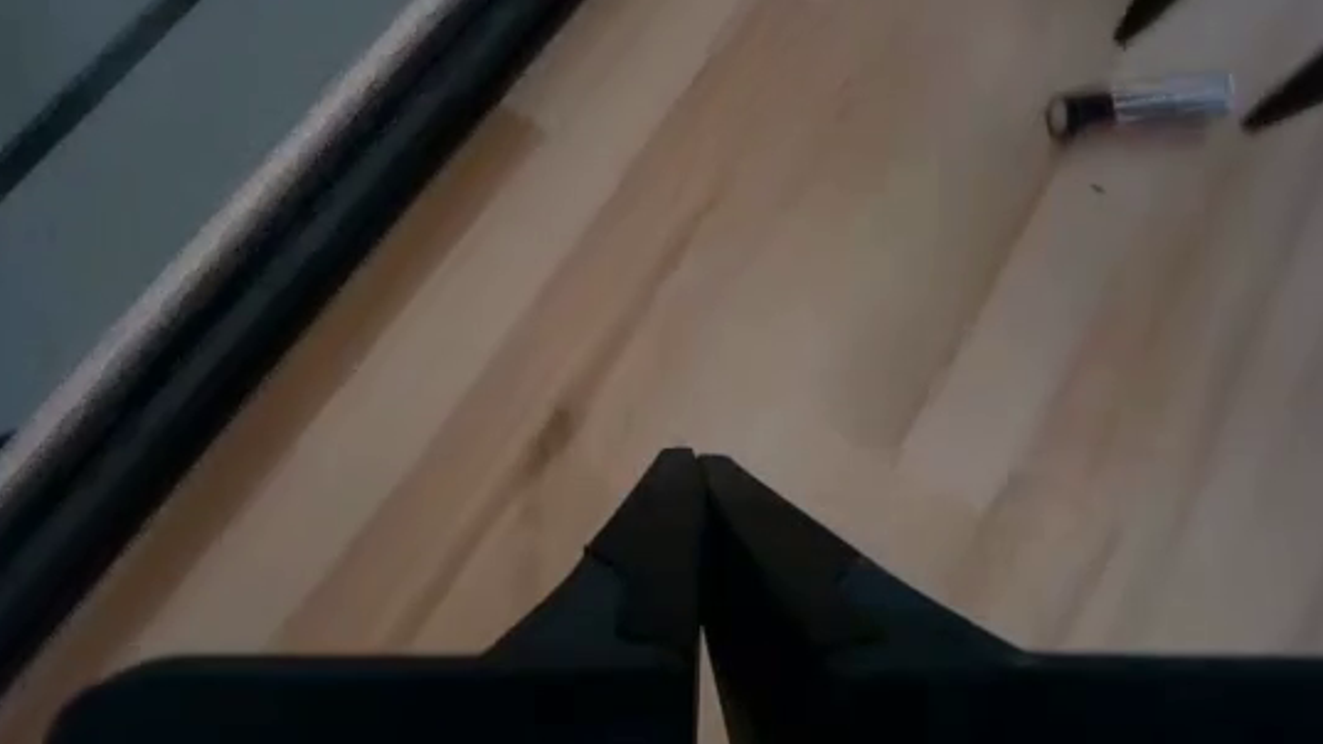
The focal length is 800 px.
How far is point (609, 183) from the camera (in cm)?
20.3
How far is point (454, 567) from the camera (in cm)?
17.5
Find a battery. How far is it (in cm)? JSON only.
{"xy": [1191, 97], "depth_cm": 20.4}
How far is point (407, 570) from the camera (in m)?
0.175
